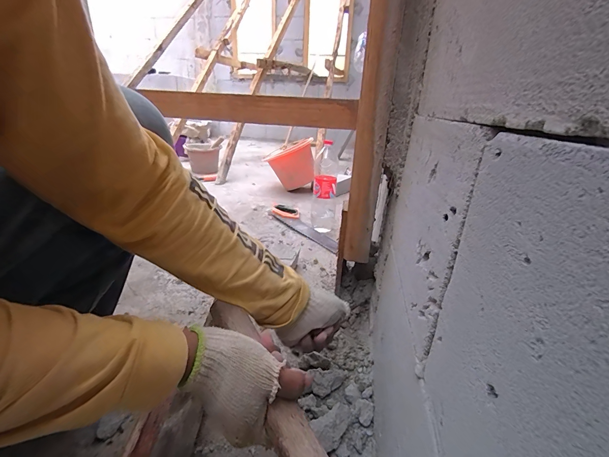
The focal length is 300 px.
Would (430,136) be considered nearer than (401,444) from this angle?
No

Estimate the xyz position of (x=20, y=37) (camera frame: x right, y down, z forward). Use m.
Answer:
(-0.166, -0.111, 0.177)

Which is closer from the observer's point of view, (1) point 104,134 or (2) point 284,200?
(1) point 104,134

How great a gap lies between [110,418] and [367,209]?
20.65 inches

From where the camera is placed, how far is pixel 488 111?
18.9cm

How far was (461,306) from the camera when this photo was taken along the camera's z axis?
0.193 m

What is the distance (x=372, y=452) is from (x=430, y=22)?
0.588 m

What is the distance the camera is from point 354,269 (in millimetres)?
682

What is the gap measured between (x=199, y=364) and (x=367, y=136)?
1.411ft

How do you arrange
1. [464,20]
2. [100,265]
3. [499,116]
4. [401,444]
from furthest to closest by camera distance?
[100,265] → [401,444] → [464,20] → [499,116]

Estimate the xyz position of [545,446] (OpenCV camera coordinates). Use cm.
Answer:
(8.3, 7.4, 10.3)

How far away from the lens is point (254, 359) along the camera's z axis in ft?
0.912

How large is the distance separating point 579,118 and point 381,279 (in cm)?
47.5

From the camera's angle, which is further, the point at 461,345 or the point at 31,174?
the point at 31,174

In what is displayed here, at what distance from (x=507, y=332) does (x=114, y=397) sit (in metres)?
0.260

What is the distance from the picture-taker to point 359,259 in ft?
2.000

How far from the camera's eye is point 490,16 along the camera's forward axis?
193mm

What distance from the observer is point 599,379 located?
8.6cm

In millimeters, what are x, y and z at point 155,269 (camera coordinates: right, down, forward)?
(-398, 111, 811)

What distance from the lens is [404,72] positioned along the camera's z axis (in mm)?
476

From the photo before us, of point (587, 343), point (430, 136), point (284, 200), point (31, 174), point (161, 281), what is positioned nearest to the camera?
point (587, 343)

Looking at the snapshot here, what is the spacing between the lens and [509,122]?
16.1cm

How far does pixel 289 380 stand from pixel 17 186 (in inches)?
11.76
